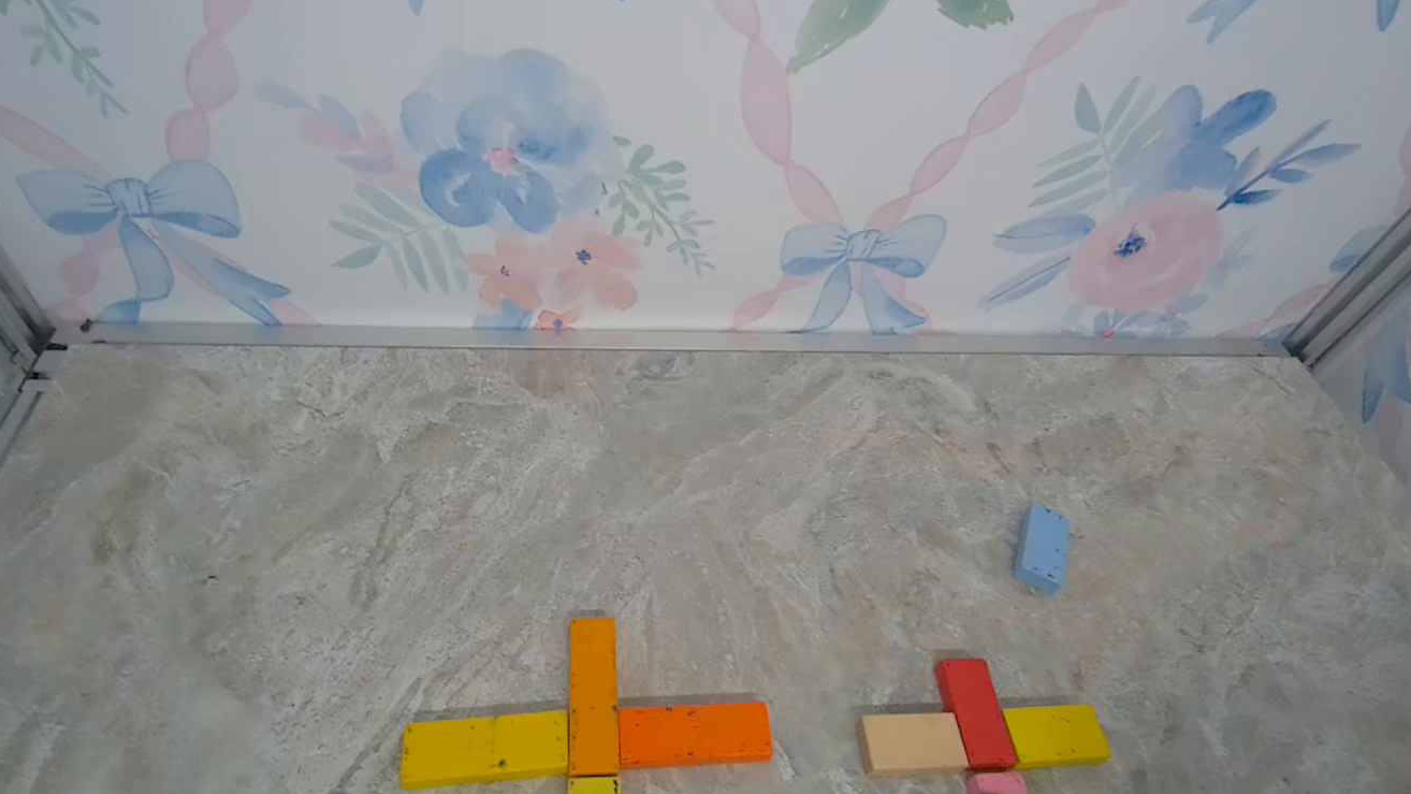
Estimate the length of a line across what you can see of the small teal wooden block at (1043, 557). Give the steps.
Actual size ≈ 6.0 cm
Endpoints: (1036, 591), (1053, 512)
Apparent size = √((1053 − 1036)² + (591 − 512)²) = 81 px
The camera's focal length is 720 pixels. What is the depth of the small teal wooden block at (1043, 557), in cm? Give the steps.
Distance from the camera = focal length × actual size / apparent size = 720 × 6.0 / 81 = 53.3 cm
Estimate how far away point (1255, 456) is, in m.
0.625
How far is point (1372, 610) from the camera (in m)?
0.541
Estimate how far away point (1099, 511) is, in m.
0.570
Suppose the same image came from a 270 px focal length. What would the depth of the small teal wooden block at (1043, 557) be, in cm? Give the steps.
Distance from the camera = focal length × actual size / apparent size = 270 × 6.0 / 81 = 20.0 cm
